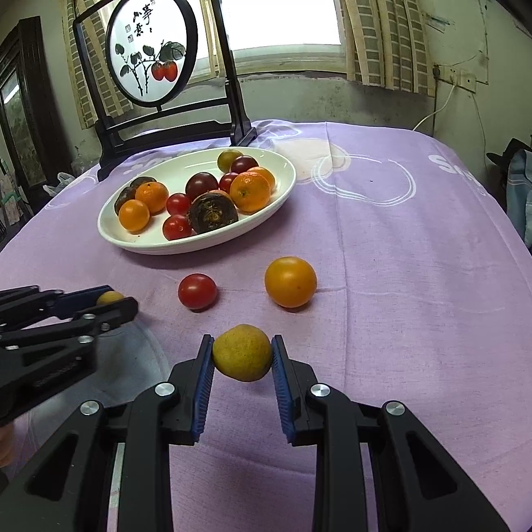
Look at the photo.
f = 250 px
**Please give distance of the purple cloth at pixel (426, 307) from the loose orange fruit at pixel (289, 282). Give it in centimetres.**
~11.6 cm

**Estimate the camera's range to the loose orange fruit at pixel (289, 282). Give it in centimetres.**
~17.4 cm

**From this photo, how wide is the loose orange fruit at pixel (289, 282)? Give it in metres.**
~0.039 m

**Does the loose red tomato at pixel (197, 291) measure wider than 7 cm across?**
No

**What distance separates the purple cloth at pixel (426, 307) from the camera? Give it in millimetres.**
~161 mm

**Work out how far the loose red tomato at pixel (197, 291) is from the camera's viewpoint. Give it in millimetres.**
~193 mm

